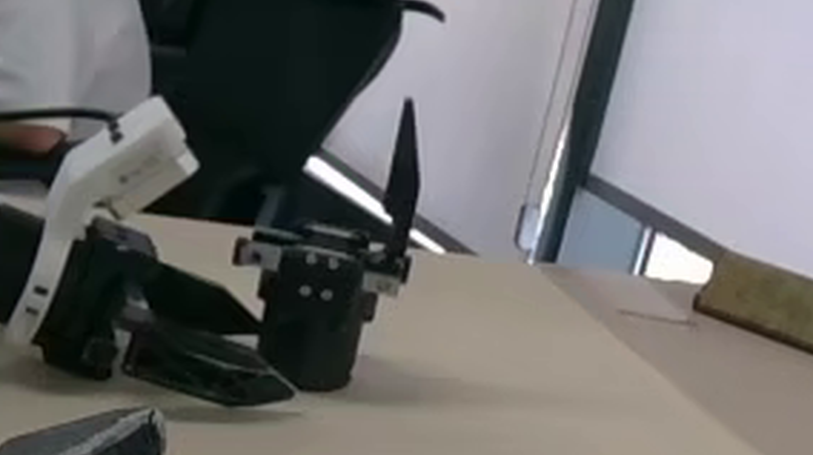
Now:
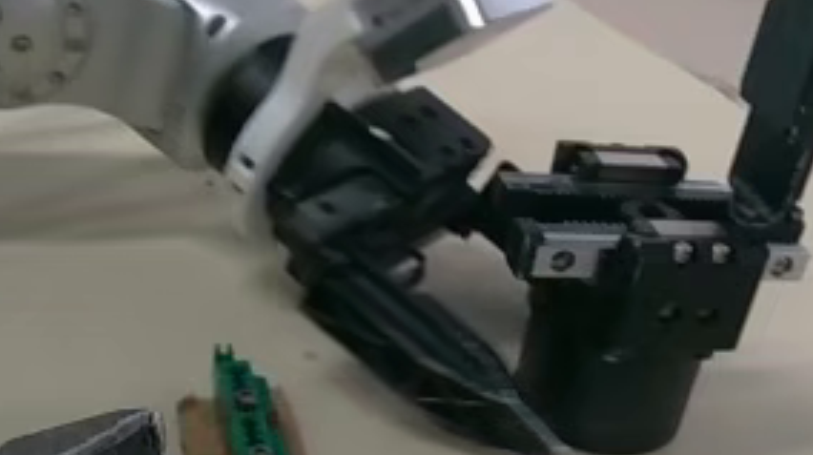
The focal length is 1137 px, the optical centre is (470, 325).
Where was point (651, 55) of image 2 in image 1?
[752, 454]
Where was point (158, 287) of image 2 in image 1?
out of view
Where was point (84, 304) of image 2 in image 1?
out of view
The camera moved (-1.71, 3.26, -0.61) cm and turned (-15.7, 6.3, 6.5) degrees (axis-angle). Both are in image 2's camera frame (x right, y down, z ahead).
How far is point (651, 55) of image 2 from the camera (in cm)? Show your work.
Same point in image 1: (752, 454)
Lens distortion: small
Without the rotation = (752, 454) rotated by (15.7, -6.3, -6.5) degrees = (619, 116)
Parallax in y = 116 - 55 = 61 px
Pixels from centre = 116 - 325 = -209 px
Depth = (focal length * move down - pixels from centre * move ahead) / parallax = (1137 * 3.26 - (-209) * (-0.61)) / 61 = (3706.62 - 127.49) / 61 = 3579.13 / 61 = 58.7 cm
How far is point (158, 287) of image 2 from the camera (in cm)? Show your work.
Same point in image 1: out of view, so can't triangulate
Estimated depth ≈ 31.0 cm
